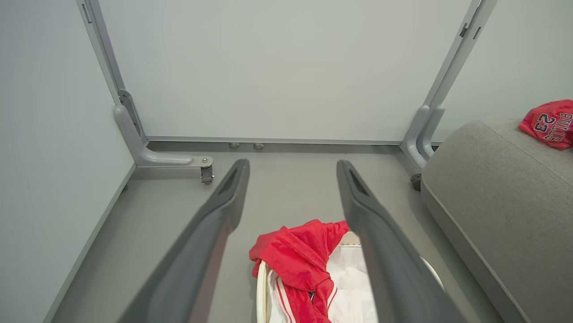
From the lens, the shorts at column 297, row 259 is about 16.9 inches away.
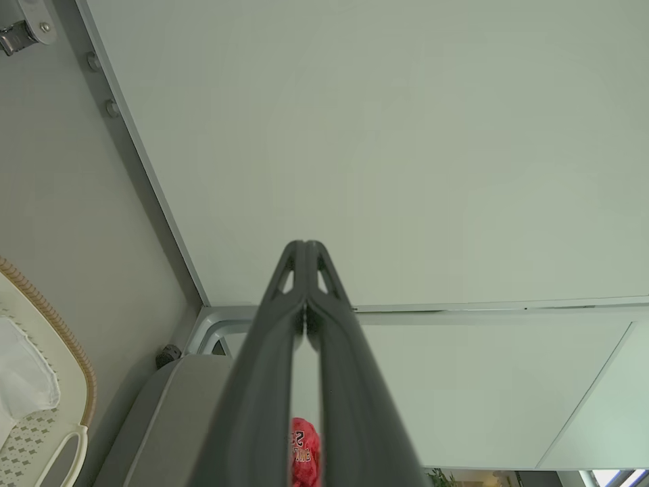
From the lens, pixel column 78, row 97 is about 25.9 inches away.
